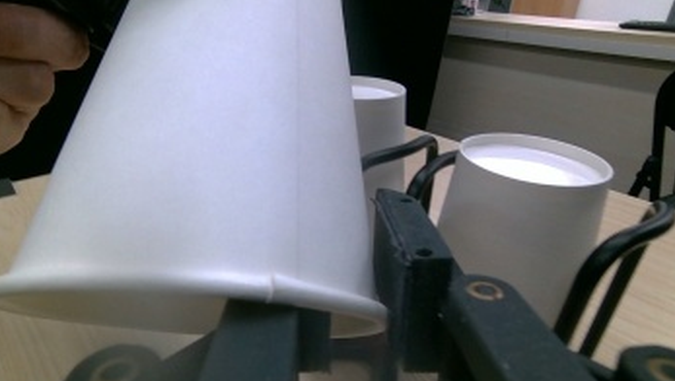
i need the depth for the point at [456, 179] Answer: 6.8 inches
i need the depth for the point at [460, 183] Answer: 6.6 inches
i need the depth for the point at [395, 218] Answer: 3.6 inches
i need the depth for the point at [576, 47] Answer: 54.8 inches
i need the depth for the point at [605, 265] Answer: 5.4 inches
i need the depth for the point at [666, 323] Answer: 11.7 inches
